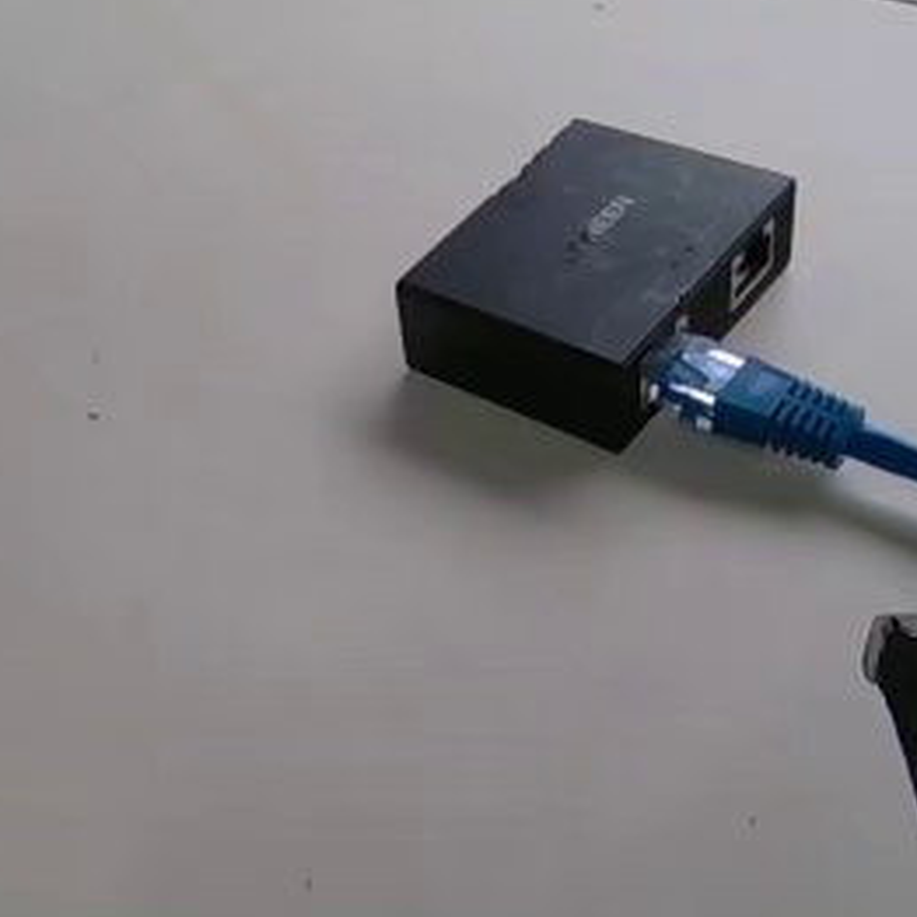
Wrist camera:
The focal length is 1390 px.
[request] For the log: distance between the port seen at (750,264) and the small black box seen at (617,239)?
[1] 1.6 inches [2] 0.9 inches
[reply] 2
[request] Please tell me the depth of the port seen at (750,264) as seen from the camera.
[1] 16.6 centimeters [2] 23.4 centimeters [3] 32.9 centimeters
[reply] 2
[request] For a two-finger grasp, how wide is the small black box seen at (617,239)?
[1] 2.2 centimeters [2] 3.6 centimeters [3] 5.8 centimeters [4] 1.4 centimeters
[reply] 3
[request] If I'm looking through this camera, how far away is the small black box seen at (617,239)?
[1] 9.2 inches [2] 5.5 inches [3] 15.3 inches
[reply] 1
